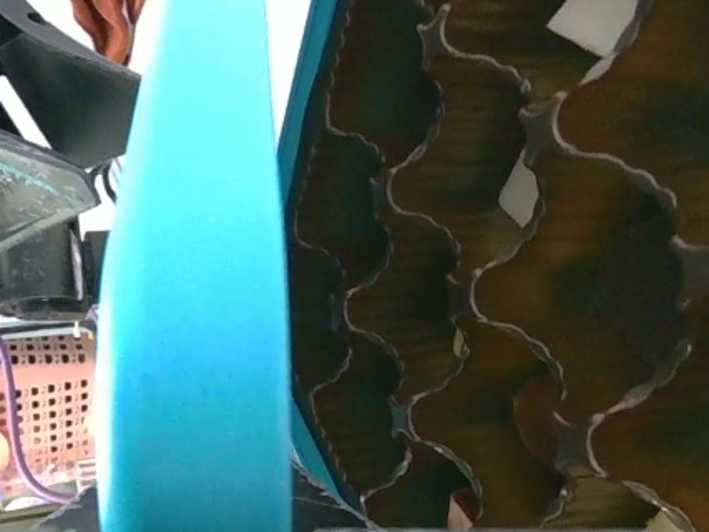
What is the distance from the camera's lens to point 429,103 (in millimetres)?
227

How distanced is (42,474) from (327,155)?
0.916m

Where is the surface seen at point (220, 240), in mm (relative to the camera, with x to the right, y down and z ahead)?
(-12, -2, 61)

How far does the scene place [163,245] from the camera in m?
0.059

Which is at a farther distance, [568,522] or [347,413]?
[347,413]

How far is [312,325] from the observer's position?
0.264 metres

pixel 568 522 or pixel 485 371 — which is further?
pixel 485 371

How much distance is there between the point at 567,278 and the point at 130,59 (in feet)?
1.925

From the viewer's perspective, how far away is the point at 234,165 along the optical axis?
0.222 ft

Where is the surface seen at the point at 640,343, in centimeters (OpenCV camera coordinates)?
(5.9, 1.7, 16.5)

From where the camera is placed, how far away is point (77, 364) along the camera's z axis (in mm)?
946

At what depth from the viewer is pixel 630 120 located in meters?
0.151

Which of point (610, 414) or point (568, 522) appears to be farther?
point (568, 522)

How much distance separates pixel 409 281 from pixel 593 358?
0.222 ft

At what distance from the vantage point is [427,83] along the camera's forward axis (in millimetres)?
225

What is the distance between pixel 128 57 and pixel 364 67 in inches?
20.29

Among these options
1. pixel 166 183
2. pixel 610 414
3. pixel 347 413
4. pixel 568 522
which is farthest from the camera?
pixel 347 413

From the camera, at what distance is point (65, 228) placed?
539 millimetres

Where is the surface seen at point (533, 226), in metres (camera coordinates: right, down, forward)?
(0.038, -0.008, 0.169)

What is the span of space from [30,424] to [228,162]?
998 millimetres

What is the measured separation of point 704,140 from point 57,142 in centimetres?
24.0

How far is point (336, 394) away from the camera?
0.806 ft

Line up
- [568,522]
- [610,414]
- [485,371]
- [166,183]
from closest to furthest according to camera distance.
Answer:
[166,183] → [610,414] → [568,522] → [485,371]
